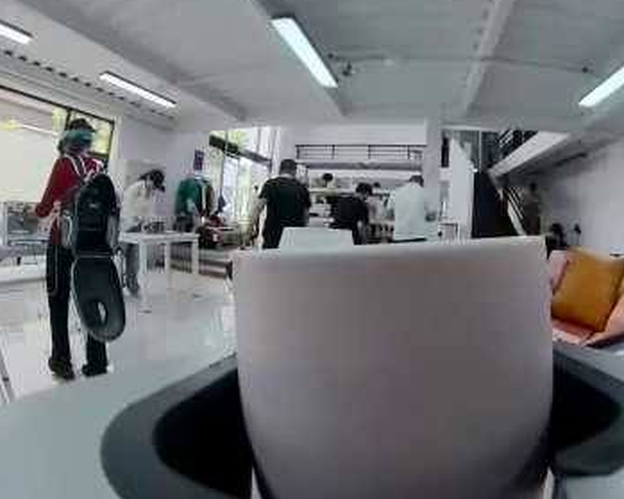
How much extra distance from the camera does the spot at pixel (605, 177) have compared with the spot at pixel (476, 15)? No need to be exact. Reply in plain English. The spot at pixel (605, 177) is farther by 1.5 m.
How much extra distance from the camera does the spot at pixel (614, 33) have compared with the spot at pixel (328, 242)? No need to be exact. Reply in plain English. The spot at pixel (614, 33) is farther by 0.4 m.
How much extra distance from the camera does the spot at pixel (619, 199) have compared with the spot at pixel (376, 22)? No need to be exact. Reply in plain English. The spot at pixel (619, 199) is farther by 0.8 m.
